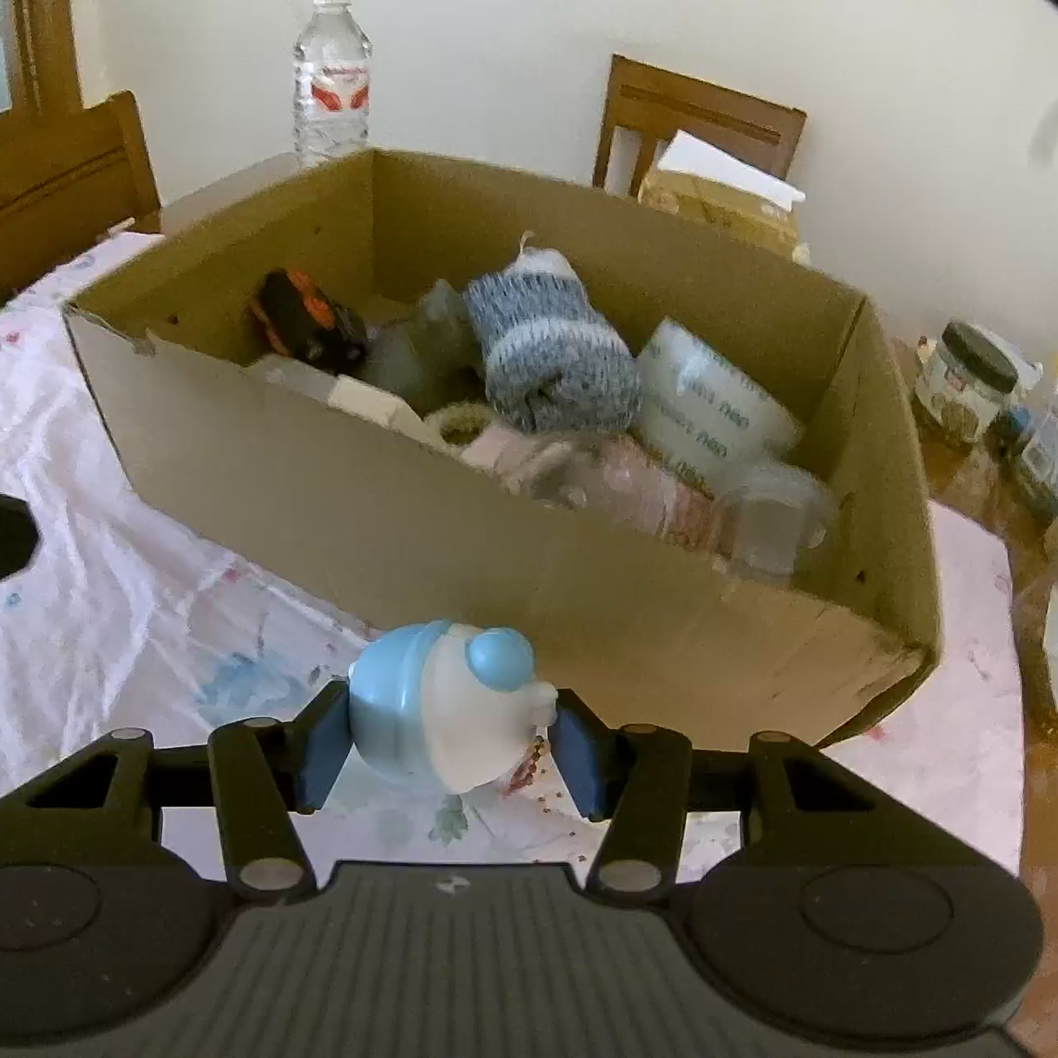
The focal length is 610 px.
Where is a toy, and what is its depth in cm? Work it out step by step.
Pixel: (448, 703)
Edge pixels: (453, 622), (453, 793)
Apparent size = 793 − 622 = 171 px
Physical size ≈ 4.0 cm
Depth = focal length × physical size / apparent size = 610 × 4.0 / 171 = 14.3 cm
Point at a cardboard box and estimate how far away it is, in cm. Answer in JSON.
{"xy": [371, 519], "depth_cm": 16.4}
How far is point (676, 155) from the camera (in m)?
0.420
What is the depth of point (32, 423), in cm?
28.7
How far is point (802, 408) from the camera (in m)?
0.286
